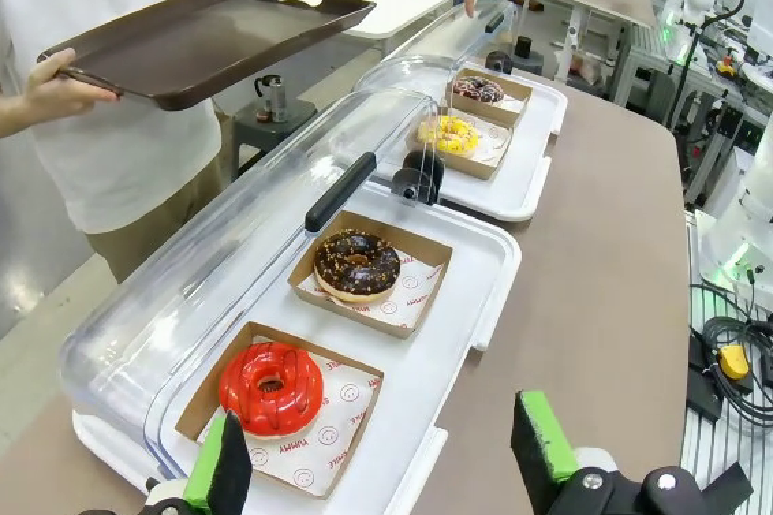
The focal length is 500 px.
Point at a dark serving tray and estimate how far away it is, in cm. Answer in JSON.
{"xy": [176, 51], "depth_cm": 53.4}
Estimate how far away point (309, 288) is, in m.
0.516
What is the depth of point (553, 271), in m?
0.572
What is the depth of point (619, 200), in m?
0.678
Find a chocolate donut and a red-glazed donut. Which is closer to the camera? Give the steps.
Chocolate donut: at (355, 262), depth ≈ 52.3 cm
Red-glazed donut: at (273, 381), depth ≈ 42.9 cm
Comparison: 42.9 < 52.3
Closer: red-glazed donut
